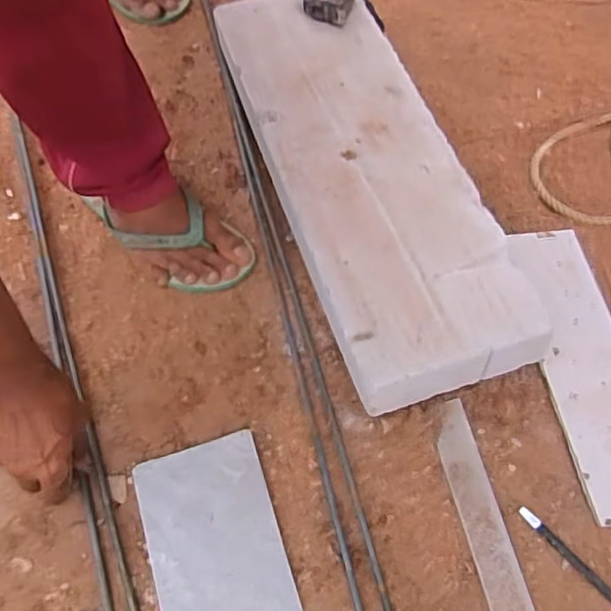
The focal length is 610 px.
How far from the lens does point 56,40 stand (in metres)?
0.522

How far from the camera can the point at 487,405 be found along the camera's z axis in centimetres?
62.0

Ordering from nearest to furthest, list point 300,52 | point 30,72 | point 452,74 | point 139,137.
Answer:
1. point 30,72
2. point 139,137
3. point 300,52
4. point 452,74

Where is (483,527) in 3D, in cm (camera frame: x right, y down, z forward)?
(17.0, 21.2, 55.1)

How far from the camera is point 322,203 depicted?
0.663 m

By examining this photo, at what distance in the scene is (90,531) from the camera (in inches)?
23.26

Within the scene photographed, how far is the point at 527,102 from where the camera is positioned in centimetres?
84.7

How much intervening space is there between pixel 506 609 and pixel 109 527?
37.5cm

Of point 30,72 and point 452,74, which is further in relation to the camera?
point 452,74

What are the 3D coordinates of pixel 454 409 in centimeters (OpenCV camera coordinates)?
(15.6, 10.9, 61.1)

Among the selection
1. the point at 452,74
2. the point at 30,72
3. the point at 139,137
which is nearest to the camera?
the point at 30,72

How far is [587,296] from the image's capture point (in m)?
0.674

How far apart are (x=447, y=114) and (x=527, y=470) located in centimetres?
49.7

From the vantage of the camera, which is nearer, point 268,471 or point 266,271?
point 268,471

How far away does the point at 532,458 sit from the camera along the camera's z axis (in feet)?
1.939

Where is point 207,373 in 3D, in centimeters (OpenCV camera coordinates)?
(-10.0, 7.5, 65.6)

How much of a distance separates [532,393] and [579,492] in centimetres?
11.1

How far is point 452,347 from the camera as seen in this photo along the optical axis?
563 millimetres

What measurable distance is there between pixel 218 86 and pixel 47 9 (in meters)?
0.399

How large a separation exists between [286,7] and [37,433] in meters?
0.620

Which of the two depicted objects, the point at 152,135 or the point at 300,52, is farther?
the point at 300,52

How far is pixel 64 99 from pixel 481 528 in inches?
20.95

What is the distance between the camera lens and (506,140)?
0.807 m
